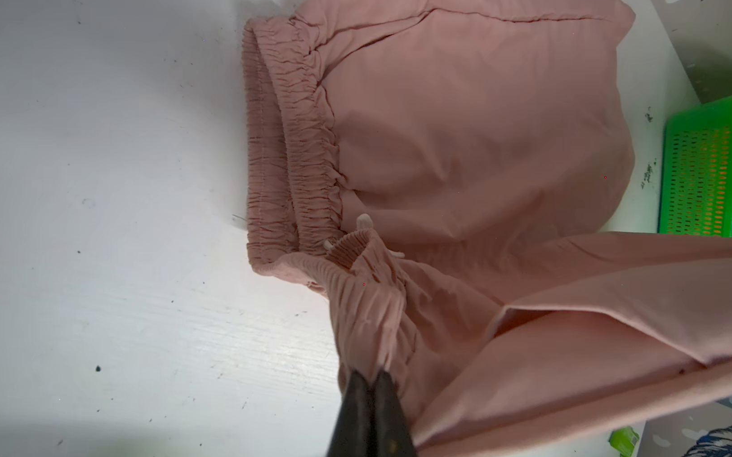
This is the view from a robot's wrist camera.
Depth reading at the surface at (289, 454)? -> 267 mm
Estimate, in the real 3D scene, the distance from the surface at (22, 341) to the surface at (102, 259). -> 56 mm
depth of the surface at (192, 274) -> 214 mm
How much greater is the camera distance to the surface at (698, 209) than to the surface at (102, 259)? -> 308 mm
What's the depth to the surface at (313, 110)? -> 213 mm
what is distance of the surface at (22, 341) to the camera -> 178 mm
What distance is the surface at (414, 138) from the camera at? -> 270 mm
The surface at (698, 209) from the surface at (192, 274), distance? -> 732 mm
